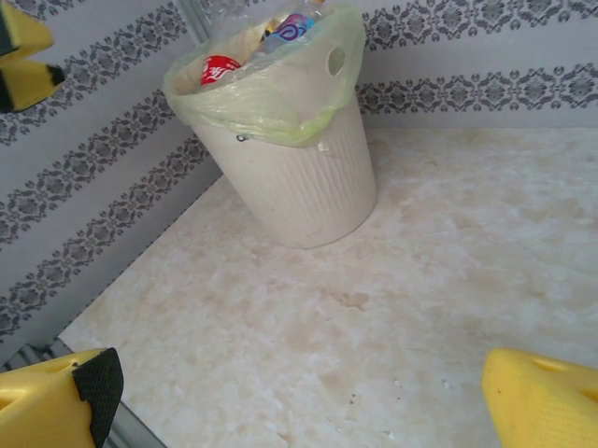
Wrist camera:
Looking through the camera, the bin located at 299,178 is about 0.509 meters away.
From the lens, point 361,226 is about 0.608 meters away.
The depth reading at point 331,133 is 0.484 meters.
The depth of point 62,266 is 0.746 meters.
